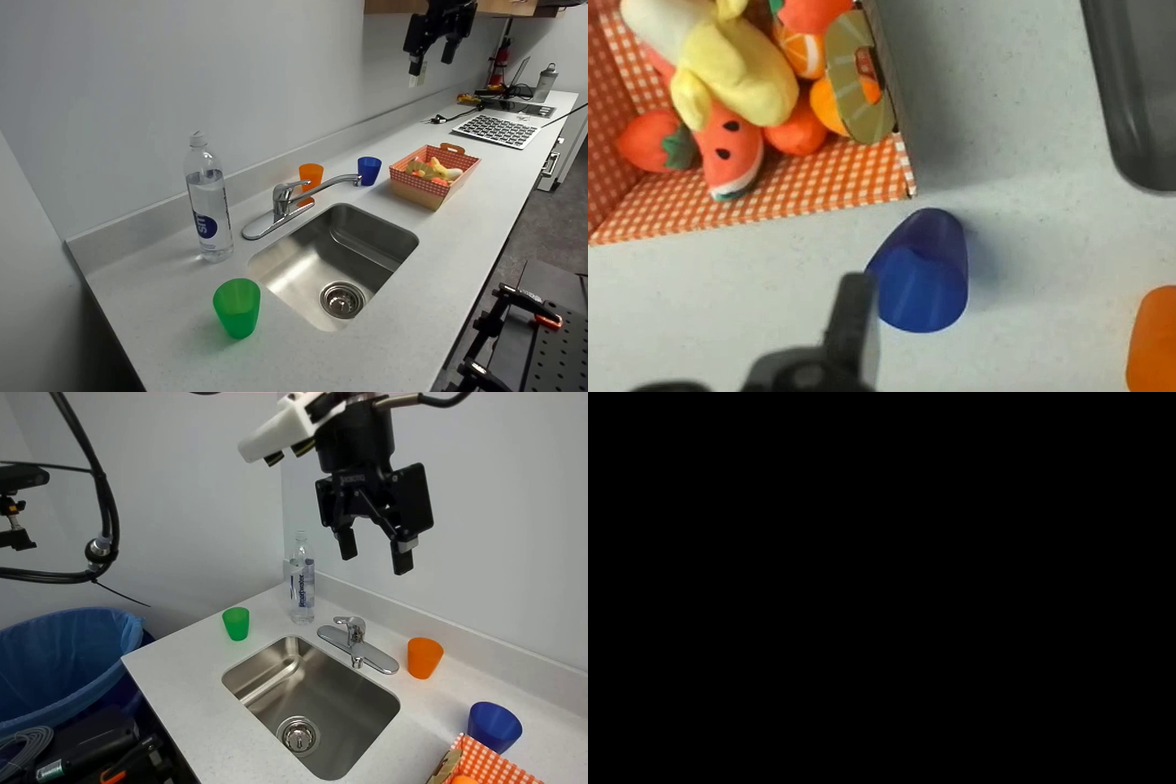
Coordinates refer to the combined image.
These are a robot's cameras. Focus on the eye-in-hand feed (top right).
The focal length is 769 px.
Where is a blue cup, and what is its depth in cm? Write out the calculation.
Location: (922, 274)
Opposite edges: (911, 214), (924, 334)
Size in the image = √((924 − 911)² + (334 − 214)²) = 121 px
True size ≈ 9.1 cm
Distance from the camera = focal length × true size ÷ size in the image = 769 × 9.1 ÷ 121 = 57.8 cm
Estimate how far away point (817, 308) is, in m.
0.69
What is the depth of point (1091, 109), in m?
0.55
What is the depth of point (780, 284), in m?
0.68
